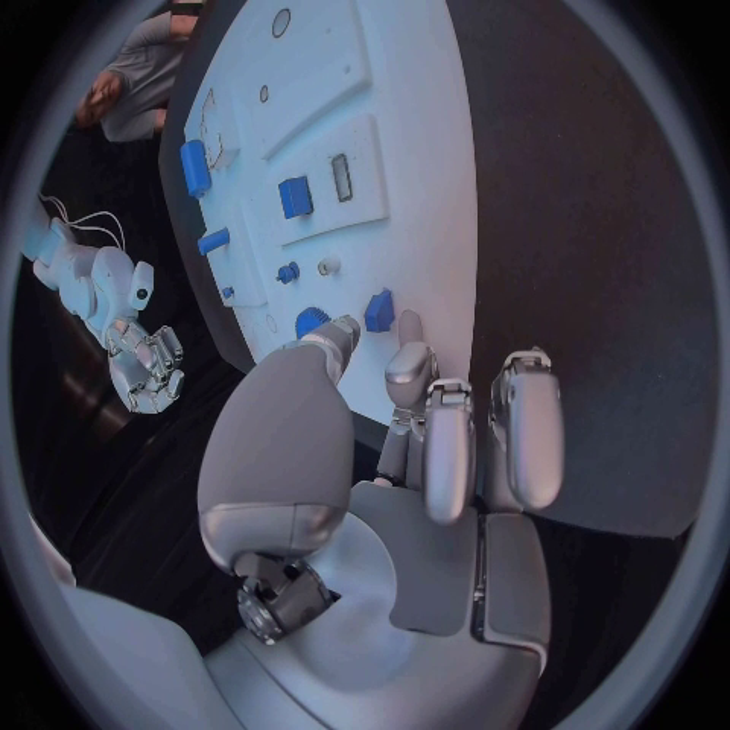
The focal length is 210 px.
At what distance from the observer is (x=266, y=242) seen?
0.600ft

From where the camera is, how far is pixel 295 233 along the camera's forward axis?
0.500 ft

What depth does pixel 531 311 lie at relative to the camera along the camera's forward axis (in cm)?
9.7

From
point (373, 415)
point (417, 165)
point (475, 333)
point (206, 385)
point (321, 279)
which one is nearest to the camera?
point (417, 165)

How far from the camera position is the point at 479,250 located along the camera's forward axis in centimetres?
9.8

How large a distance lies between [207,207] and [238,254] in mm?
111

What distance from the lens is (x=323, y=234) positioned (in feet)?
0.483

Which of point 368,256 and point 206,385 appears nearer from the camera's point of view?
point 368,256

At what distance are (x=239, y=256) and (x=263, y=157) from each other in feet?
0.362

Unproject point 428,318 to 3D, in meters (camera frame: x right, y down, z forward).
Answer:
(0.040, -0.026, 0.136)

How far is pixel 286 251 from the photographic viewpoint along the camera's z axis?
0.178 meters

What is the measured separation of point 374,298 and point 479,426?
0.384ft

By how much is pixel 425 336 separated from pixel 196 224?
1.313ft

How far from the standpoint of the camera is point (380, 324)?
136 mm

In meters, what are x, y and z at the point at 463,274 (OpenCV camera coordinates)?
(0.055, -0.043, 0.109)

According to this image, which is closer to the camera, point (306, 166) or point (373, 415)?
point (306, 166)

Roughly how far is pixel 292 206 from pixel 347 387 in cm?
15.1

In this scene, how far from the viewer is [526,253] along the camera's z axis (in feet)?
0.277

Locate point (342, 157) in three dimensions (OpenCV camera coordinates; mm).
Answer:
(-16, -104, 104)

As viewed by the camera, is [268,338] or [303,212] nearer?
[303,212]

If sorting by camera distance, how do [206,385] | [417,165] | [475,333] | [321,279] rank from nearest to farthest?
[417,165]
[475,333]
[321,279]
[206,385]

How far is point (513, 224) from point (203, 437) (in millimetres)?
1175

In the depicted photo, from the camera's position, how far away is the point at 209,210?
0.697 feet
